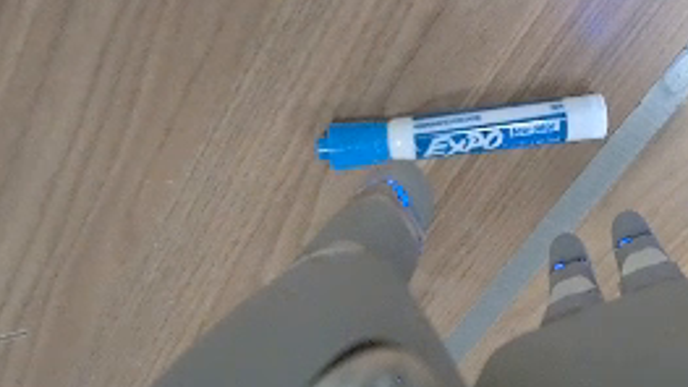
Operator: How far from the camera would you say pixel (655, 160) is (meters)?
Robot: Maybe 0.255m.
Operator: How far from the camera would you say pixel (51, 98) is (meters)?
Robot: Maybe 0.258m.
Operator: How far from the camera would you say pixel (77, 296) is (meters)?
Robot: Maybe 0.316m.
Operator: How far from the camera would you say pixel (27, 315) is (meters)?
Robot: Maybe 0.323m.
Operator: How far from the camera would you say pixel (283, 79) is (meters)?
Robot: Maybe 0.246m.
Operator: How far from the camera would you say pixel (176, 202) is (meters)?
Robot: Maybe 0.283m.
